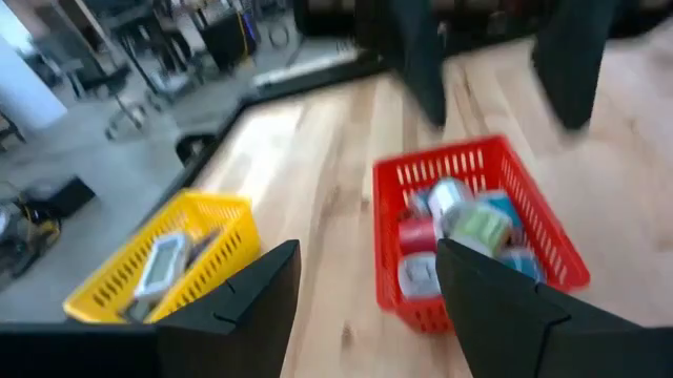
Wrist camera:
**Question:** Is the spot at pixel <185, 98> nearer than 300 centimetres to the camera or not?
Options: No | Yes
**Answer:** No

**Question:** What's the distance from my viewpoint to the spot at pixel <532, 114>?
Options: 162.8 centimetres | 78.3 centimetres | 18.1 centimetres | 37.7 centimetres
**Answer:** 37.7 centimetres

**Question:** Find which of the spot at pixel <491, 305> and the spot at pixel <139, 172> lies farther from the camera.
Options: the spot at pixel <139, 172> | the spot at pixel <491, 305>
**Answer:** the spot at pixel <139, 172>

**Question:** What depth would a depth sensor at the camera report for the spot at pixel <518, 44>?
Options: 51.4 centimetres | 27.5 centimetres
**Answer:** 51.4 centimetres

**Question:** Pick the nearer of the spot at pixel <248, 188> and the spot at pixel <131, 62>.
Options: the spot at pixel <131, 62> | the spot at pixel <248, 188>
**Answer:** the spot at pixel <248, 188>

